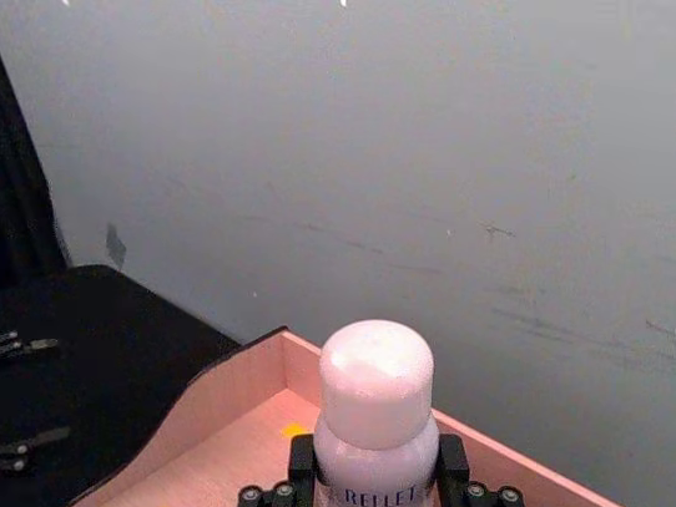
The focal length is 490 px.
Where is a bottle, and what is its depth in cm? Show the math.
Position in the image: (377, 436)
Endpoints: (314, 440), (437, 435)
Span in the image = √((437 - 314)² + (440 - 435)²) = 123 px
True span ≈ 3.7 cm
Depth = focal length · true span / span in the image = 490 · 3.7 / 123 = 14.7 cm
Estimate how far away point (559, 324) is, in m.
0.326
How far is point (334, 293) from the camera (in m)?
0.464
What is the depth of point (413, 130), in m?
0.341
